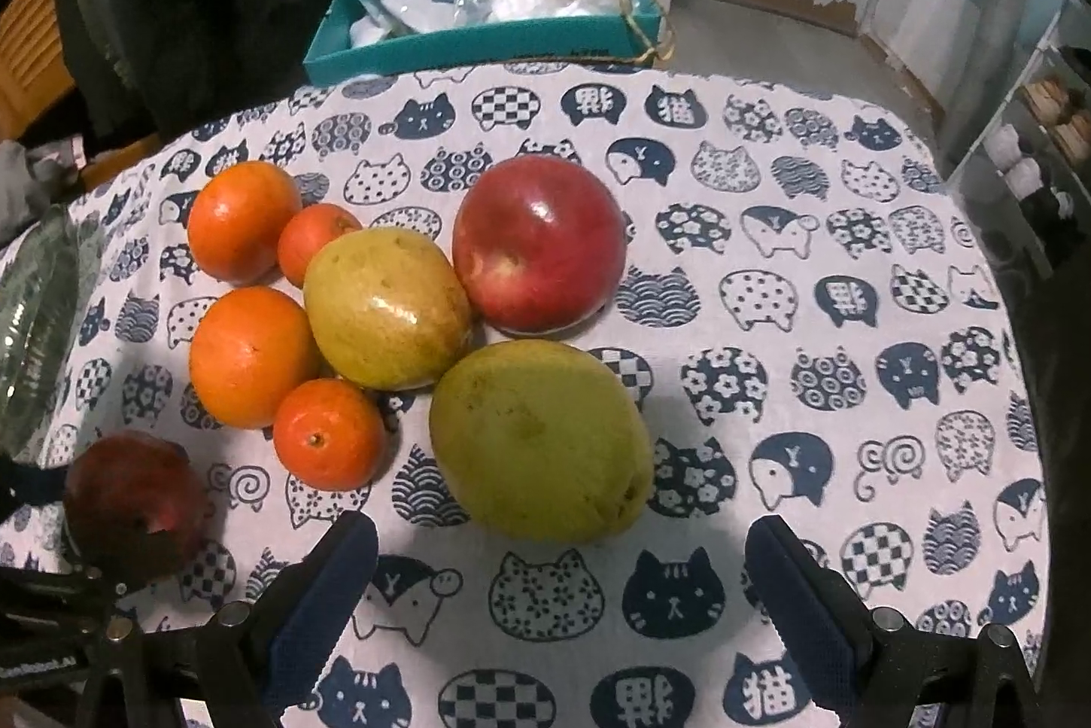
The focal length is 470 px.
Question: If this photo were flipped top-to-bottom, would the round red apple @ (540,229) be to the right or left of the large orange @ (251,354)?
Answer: right

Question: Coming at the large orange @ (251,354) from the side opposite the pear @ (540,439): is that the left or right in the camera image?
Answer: left

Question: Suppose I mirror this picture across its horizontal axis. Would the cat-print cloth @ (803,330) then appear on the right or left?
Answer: right

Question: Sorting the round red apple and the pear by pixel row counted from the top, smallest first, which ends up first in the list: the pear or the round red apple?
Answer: the round red apple

